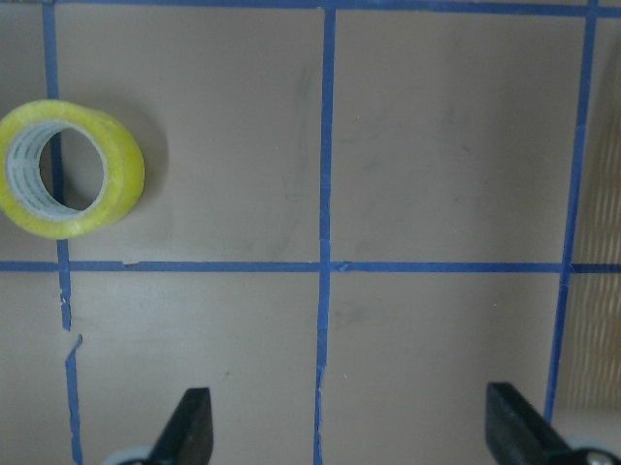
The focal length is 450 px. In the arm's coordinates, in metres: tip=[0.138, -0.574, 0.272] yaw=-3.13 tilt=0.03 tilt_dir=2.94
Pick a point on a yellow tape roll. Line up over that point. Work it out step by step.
Yellow tape roll: at (31, 125)
Spot straight below the gripper: (317, 265)
Error right in the image ≈ -0.229 m
Error up in the image ≈ 0.129 m
Image right, in the arm's axes = (cos(yaw), sin(yaw)) = (cos(-3.13), sin(-3.13)) = (-1.000, -0.012)
Image up, in the arm's axes = (-sin(yaw), cos(yaw)) = (0.012, -1.000)
Move = error right * image right + error up * image up = -0.229 * (-1.000, -0.012) + 0.129 * (0.012, -1.000) = (0.231, -0.126) m
Target = tip + move = (0.138, -0.574) + (0.231, -0.126) = (0.369, -0.700) m
Length of the move = sqrt(0.231^2 + (-0.126)^2) = 0.263 m
Already lined up (within 0.02 m)? 0.263 >= 0.02, so no
